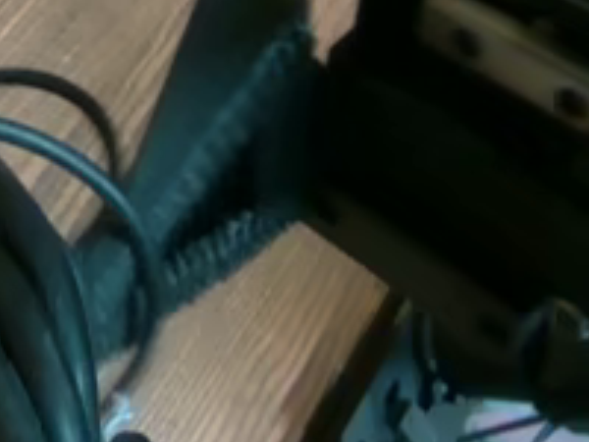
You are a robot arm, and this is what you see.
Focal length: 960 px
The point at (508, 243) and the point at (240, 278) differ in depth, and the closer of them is the point at (508, 243).
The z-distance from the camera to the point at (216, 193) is 183 millimetres.
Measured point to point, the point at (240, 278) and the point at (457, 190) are 307 millimetres apart.
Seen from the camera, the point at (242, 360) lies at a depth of 490 millimetres.
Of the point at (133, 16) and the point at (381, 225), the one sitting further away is the point at (133, 16).
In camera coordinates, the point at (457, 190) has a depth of 192 millimetres.
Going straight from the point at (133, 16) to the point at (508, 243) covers 307 millimetres.
